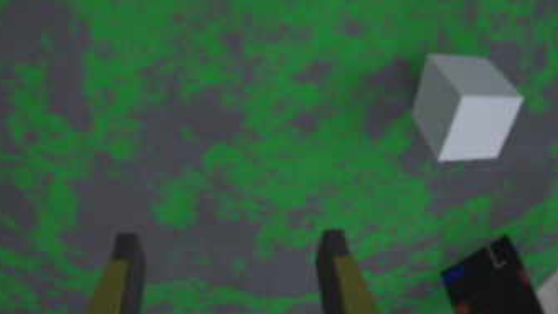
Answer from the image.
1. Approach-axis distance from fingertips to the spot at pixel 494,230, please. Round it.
About 3 in along the axis.
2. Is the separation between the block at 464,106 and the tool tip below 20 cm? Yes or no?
Yes.
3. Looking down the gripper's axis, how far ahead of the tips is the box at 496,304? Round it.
About 1 in.
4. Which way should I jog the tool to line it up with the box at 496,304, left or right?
The answer is right.
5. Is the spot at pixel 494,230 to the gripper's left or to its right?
Should be right.
